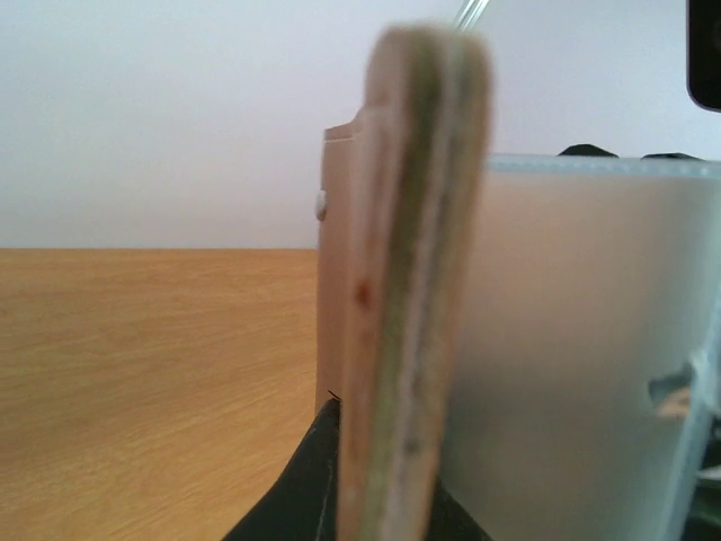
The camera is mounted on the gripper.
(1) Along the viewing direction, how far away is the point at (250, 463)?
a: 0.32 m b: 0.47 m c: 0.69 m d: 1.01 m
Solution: b
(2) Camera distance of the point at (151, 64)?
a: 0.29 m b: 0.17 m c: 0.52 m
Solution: c
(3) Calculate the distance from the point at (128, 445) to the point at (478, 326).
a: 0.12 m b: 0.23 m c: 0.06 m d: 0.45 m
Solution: d
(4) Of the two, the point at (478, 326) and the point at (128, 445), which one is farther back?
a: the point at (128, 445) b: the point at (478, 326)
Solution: a
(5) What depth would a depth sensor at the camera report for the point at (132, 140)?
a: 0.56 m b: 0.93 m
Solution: a
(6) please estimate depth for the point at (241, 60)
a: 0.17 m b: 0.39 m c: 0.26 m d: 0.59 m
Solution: d
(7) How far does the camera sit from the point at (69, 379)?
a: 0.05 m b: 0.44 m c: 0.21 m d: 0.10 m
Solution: b
